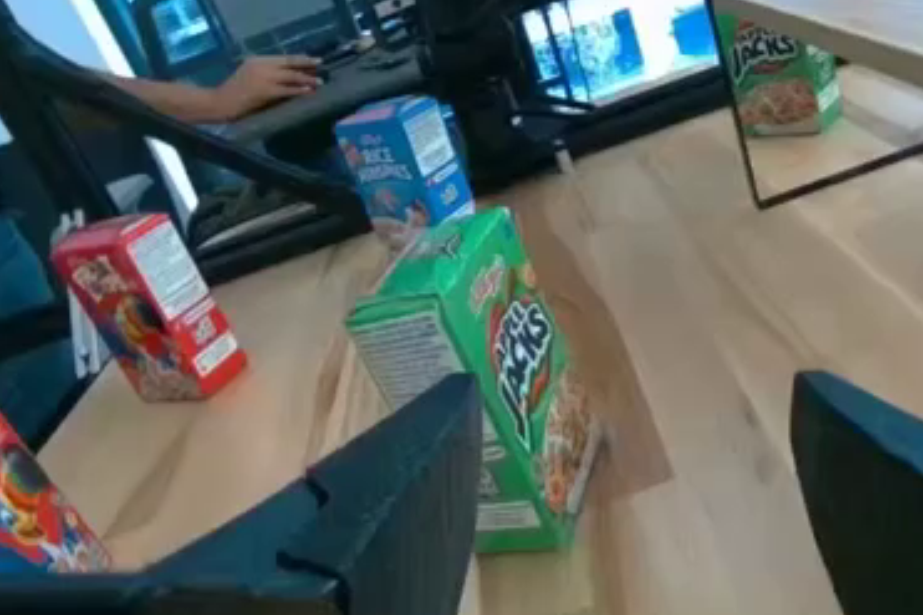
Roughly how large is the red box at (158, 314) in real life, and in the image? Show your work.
Actual size: about 13.1 cm
Opposite edges: (99, 223), (211, 394)
Size in the image = sqrt((211 - 99)^2 + (394 - 223)^2) = 204 px
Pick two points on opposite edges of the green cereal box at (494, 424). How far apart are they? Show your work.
Actual size: about 13.1 cm
Opposite edges: (416, 243), (547, 547)
Size in the image = sqrt((547 - 416)^2 + (547 - 243)^2) = 331 px
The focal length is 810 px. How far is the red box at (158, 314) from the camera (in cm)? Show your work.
Depth = focal length * actual size / size in the image = 810 * 13.1 / 204 = 52.0 cm
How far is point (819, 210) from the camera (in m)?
0.506
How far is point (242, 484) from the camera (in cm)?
43.9
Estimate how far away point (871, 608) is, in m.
0.083
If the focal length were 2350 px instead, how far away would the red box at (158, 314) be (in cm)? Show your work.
Depth = focal length * actual size / size in the image = 2350 * 13.1 / 204 = 150.9 cm
